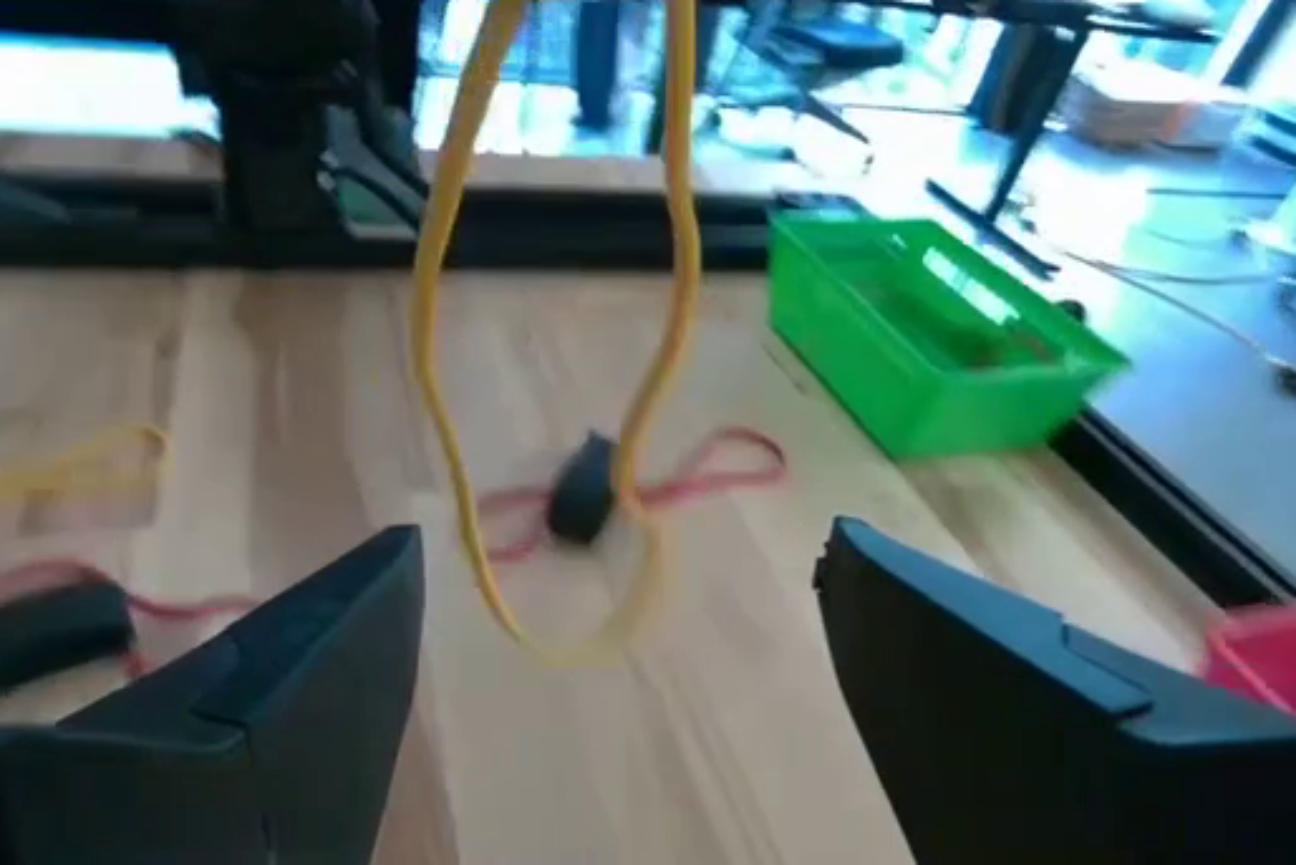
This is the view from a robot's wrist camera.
Operator: Looking at the gripper camera image, is the green basket at pixel (946, 316) narrower than 20 centimeters?
Robot: Yes
Operator: quick depth q: does the green basket at pixel (946, 316) need to go farther from the cam or closer to the cam to get to the red basket at pixel (1277, 651)?
Robot: Closer
Operator: The green basket at pixel (946, 316) stays where it is. Does the red basket at pixel (1277, 651) need to move up or down in the image to get there?
Robot: Up
Operator: Identify the direction, left or right, in which the green basket at pixel (946, 316) must move to be horizontally centred in the picture.
Robot: Left
